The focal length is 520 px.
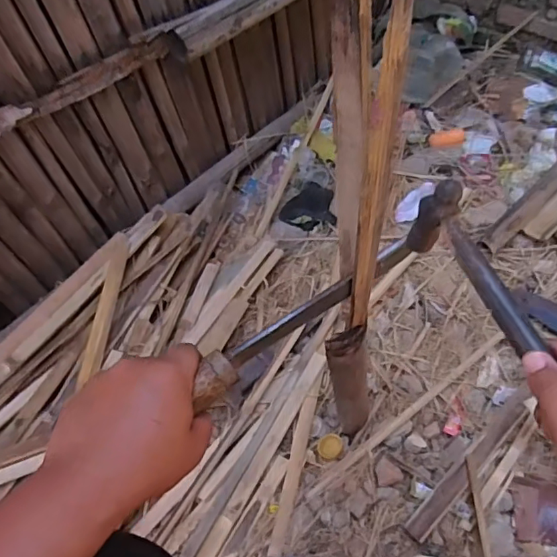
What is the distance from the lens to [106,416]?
0.330 m

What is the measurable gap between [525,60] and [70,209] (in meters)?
1.098

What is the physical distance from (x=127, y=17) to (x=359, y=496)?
0.842 metres

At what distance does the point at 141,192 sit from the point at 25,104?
10.54 inches

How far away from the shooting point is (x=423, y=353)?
2.866ft

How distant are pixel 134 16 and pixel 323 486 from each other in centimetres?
81.0

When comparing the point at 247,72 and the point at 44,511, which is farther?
the point at 247,72

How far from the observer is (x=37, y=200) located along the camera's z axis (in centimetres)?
91.8

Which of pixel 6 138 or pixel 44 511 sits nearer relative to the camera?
pixel 44 511

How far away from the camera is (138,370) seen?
0.349m

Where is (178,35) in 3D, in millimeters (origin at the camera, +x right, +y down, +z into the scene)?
(-162, -403, 935)

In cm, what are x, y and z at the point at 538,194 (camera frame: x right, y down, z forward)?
(51.9, -16.7, 100.6)

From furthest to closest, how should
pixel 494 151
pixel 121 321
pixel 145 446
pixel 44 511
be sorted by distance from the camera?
pixel 494 151, pixel 121 321, pixel 145 446, pixel 44 511

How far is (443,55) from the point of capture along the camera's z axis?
51.09 inches

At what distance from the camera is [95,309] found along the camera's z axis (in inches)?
35.67

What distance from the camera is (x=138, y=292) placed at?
0.935 metres

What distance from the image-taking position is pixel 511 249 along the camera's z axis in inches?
38.13

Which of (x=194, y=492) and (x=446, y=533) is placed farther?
(x=194, y=492)

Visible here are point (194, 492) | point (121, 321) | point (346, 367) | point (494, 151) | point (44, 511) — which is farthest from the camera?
point (494, 151)

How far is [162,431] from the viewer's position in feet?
1.115

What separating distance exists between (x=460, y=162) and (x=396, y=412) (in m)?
0.602

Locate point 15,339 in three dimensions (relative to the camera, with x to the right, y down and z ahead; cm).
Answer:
(-41.8, 10.3, 88.8)

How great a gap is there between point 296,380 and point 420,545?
1.017 ft
